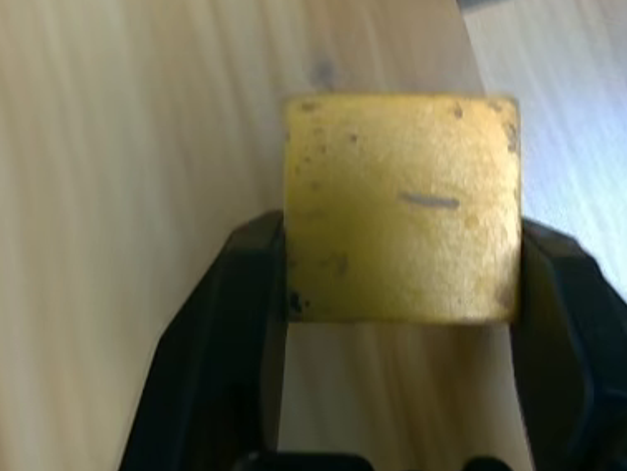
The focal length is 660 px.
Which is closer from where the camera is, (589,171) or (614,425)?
(614,425)

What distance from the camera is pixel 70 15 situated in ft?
0.557

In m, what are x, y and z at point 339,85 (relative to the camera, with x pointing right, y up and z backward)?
(0.006, 0.035, -0.152)

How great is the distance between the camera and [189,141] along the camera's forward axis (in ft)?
0.528

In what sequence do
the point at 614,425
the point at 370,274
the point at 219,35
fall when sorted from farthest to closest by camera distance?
1. the point at 219,35
2. the point at 370,274
3. the point at 614,425

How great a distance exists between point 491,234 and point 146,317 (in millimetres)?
91

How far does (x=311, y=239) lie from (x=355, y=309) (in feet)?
0.046

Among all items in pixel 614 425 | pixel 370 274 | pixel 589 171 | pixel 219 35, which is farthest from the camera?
pixel 219 35

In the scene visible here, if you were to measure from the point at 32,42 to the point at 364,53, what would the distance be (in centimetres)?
8.8

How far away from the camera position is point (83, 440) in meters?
0.165

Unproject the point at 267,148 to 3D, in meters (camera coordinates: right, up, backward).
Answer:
(-0.011, 0.021, -0.156)

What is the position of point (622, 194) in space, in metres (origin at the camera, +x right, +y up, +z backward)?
(0.067, 0.009, -0.137)

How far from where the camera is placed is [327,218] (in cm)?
11.0

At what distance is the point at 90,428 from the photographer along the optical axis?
0.165 meters

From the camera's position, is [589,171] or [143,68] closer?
[589,171]

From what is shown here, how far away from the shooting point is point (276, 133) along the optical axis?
0.510ft

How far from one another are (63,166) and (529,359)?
0.123 metres

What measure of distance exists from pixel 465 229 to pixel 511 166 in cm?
1.3

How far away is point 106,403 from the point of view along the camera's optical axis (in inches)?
6.46

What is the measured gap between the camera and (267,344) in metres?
0.085

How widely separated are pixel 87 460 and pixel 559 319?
0.125 metres

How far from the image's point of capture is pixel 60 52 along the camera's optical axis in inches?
6.70

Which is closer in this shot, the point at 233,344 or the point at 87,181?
the point at 233,344
